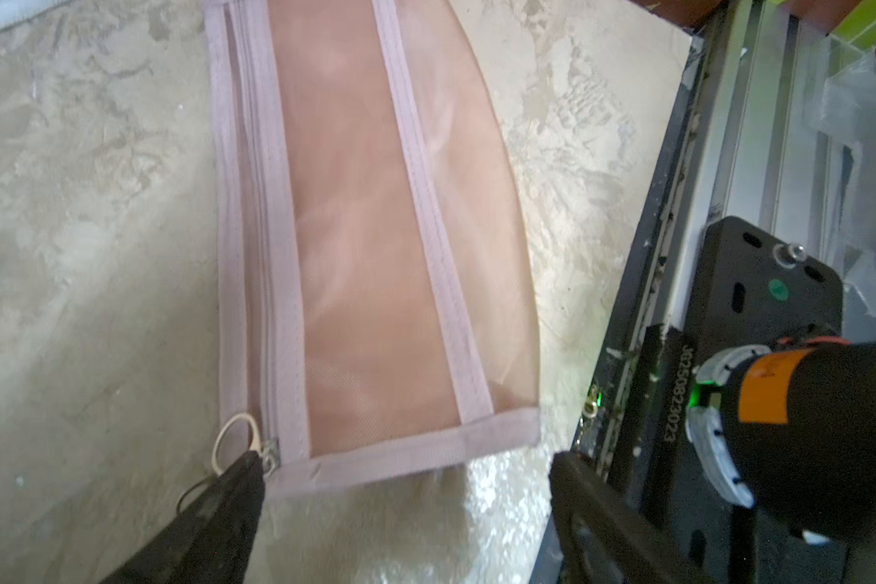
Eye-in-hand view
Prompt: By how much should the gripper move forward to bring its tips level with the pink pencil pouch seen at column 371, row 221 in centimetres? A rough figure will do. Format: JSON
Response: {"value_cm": 7}

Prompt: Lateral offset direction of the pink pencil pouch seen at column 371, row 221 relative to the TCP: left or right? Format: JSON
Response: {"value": "left"}

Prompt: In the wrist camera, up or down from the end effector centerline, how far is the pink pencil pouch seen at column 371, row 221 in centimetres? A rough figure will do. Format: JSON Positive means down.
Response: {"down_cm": -5}

